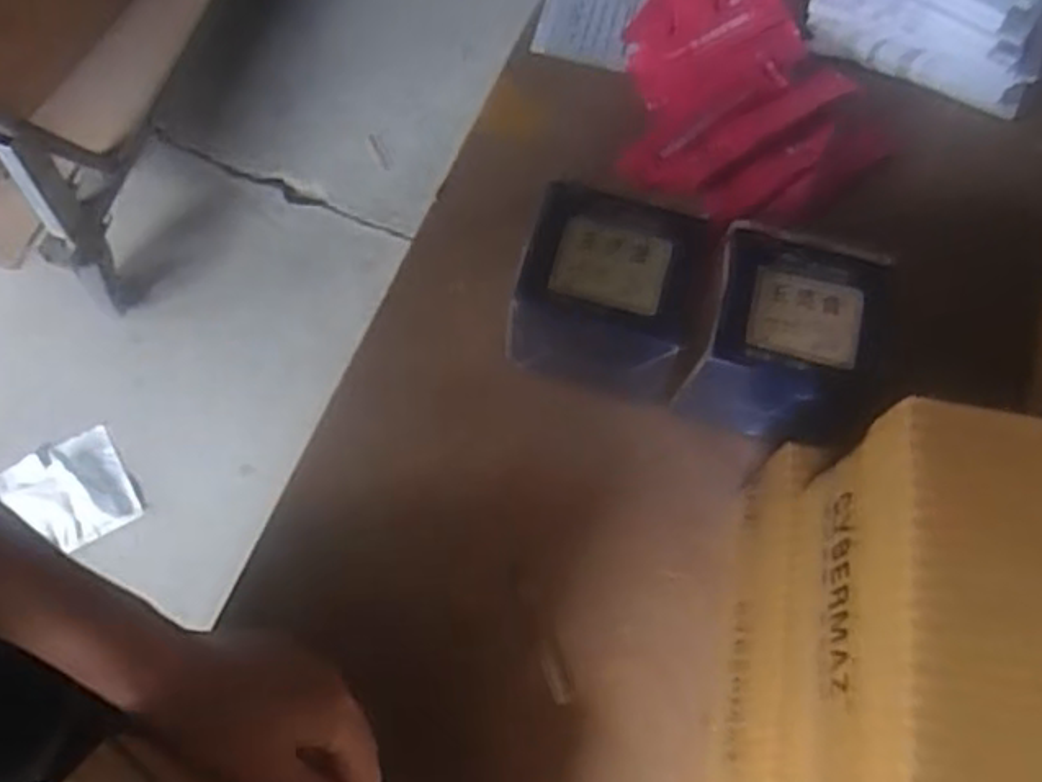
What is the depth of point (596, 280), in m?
0.59
